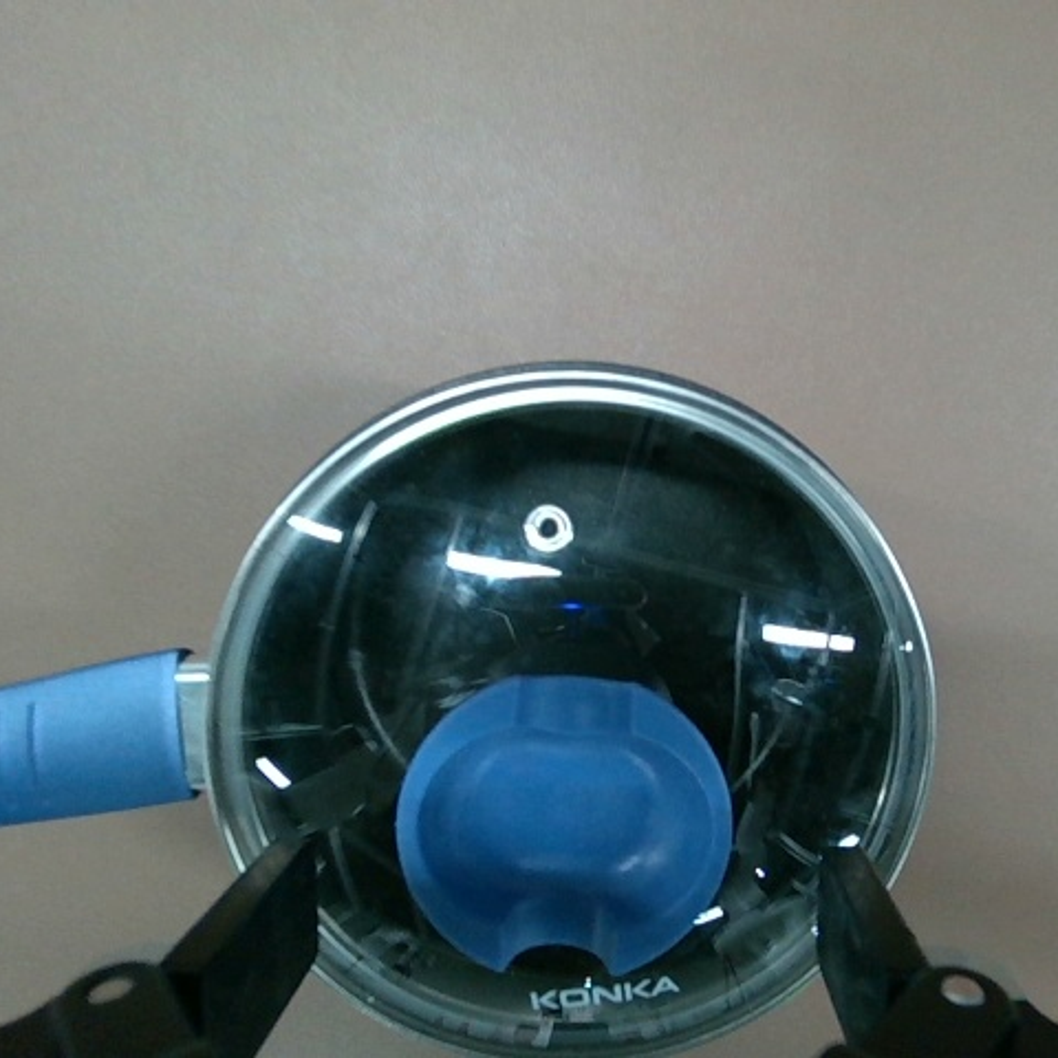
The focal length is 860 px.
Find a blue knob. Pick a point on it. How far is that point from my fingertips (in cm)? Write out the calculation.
Where the fingertips would meet: at (570, 861), depth ≈ 16.4 cm
Blue knob: at (565, 821), depth ≈ 14.8 cm
Forward = object depth - fingertip depth = 14.8 - 16.4 = -1.6 cm
Right of the fingertips ≈ 0.0 cm
Down from the fingertips ≈ -1.3 cm
Distance = √(forward² + right² + down²) = √((-1.6)² + 0.0² + (-1.3)²) = 2.1 cm
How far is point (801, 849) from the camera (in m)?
0.199
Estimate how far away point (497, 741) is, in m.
0.149
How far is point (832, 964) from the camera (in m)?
0.138
